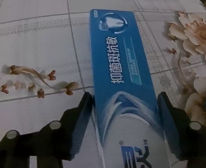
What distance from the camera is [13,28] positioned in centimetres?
14.3

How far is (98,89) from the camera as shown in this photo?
0.343 ft

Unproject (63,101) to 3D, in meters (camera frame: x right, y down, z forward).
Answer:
(-0.034, 0.015, 0.126)

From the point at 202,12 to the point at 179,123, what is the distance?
0.255 m

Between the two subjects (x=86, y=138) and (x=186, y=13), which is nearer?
(x=86, y=138)

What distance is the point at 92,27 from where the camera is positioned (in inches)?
4.78

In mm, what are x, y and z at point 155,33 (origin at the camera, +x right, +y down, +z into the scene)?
(65, -62, 176)

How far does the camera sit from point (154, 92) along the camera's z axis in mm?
106

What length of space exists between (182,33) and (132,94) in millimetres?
146

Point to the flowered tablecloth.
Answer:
(22, 46)

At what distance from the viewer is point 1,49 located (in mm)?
131

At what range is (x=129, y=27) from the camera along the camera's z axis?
125 millimetres

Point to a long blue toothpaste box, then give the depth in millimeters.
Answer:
(120, 65), 112 millimeters

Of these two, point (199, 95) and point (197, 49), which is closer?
point (199, 95)

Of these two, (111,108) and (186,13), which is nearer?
(111,108)

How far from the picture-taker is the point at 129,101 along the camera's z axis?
103 mm

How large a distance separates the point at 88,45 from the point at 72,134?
0.098m

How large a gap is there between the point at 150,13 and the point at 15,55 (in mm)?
177

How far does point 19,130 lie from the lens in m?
0.110
